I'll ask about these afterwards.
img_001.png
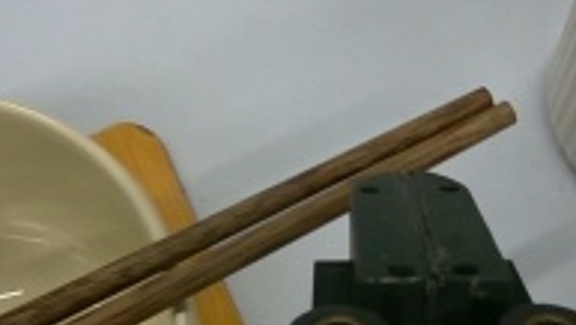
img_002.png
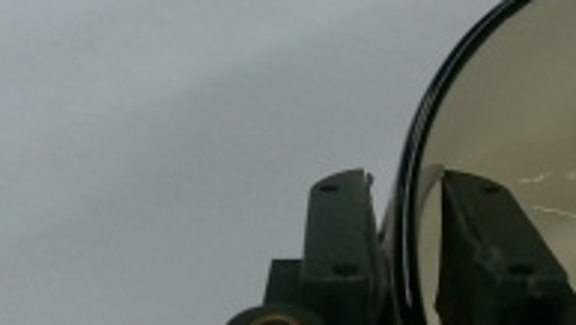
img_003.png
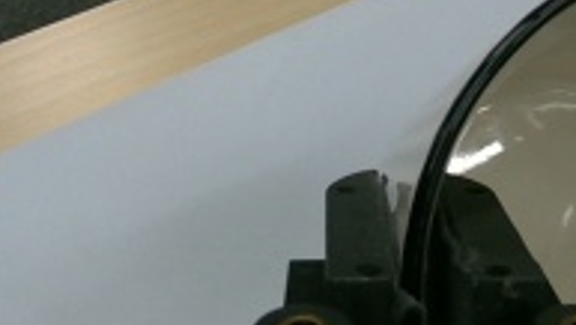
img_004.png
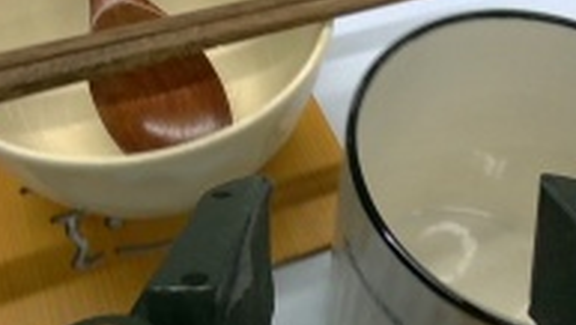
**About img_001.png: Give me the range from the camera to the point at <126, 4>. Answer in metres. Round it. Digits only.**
0.24

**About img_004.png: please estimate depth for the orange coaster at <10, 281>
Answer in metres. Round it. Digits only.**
0.21

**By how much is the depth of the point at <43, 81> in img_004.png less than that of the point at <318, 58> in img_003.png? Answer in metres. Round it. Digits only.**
0.15

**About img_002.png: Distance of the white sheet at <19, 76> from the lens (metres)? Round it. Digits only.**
0.19

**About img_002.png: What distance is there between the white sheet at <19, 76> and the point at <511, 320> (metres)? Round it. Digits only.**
0.16

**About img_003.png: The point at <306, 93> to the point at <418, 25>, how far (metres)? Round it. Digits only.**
0.07

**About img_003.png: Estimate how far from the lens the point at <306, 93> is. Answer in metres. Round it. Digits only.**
0.31

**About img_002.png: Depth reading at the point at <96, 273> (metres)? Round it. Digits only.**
0.17

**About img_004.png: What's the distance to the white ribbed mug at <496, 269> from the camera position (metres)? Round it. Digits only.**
0.21

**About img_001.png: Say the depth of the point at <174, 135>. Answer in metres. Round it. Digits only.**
0.21

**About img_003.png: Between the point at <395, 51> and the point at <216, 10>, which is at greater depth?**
point at <216, 10>

